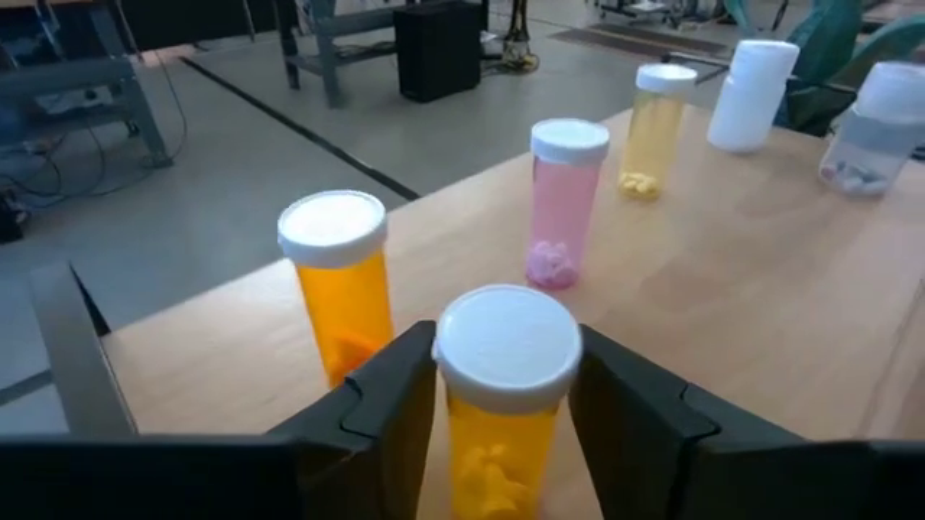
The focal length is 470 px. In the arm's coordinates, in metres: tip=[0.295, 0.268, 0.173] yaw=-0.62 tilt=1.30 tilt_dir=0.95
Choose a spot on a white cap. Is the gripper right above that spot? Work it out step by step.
White cap: pixel (505, 340)
Spot straight below the gripper: (508, 345)
Offset right in the picture ≈ -0.003 m
Offset up in the picture ≈ -0.018 m
Picture right, in the arm's axes = (cos(yaw), sin(yaw)) = (cos(-0.62), sin(-0.62)) = (0.814, -0.581)
Picture up, in the arm's axes = (-sin(yaw), cos(yaw)) = (0.581, 0.814)
Move = offset right · picture right + offset up · picture up = -0.003 · (0.814, -0.581) + (-0.018) · (0.581, 0.814) = (-0.013, -0.013) m
Target = tip + move = (0.295, 0.268) + (-0.013, -0.013) = (0.282, 0.255) m
Length of the move = √((-0.013)² + (-0.013)²) = 0.018 m
Lined up (within 0.02 m)? 0.018 < 0.02, so yes
